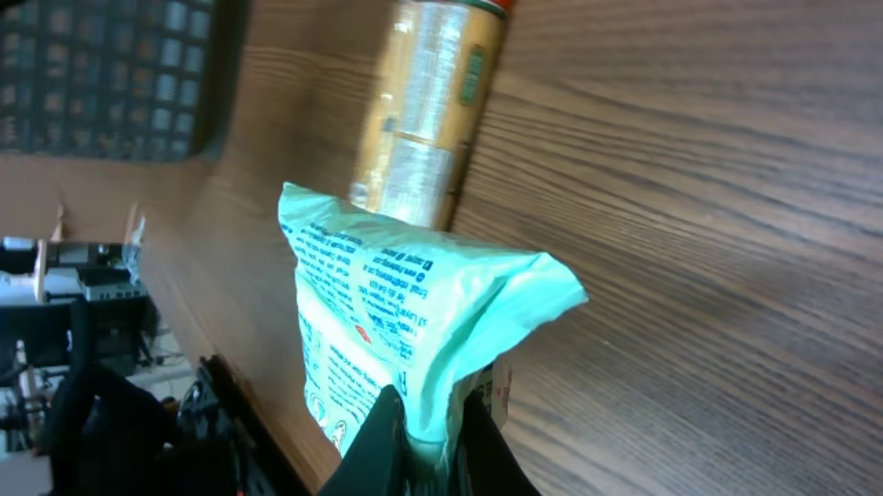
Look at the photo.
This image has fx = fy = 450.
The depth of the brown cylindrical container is 9.9 inches.
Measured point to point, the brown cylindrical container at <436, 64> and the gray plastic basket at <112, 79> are 14.9 inches apart.
